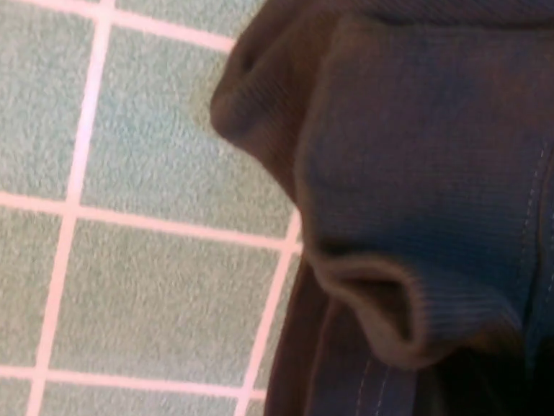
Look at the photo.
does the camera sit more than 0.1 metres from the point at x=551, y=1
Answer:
yes
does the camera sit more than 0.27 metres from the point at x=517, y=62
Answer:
no
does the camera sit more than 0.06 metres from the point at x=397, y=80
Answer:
yes
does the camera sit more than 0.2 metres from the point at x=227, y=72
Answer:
no
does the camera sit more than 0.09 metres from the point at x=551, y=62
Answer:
yes
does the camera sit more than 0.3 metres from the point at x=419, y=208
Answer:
no
